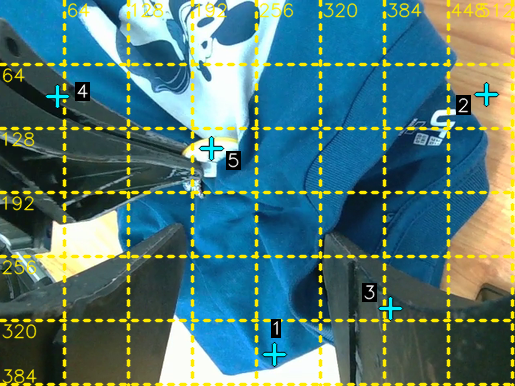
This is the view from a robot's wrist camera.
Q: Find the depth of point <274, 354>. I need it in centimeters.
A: about 21.6 cm
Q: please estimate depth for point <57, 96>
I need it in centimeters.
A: about 15.3 cm
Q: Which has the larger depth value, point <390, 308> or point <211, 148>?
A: point <211, 148>
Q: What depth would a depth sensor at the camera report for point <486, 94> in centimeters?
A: about 15.6 cm
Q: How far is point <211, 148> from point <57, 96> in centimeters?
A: about 7.9 cm
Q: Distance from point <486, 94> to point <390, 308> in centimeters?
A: about 13.9 cm
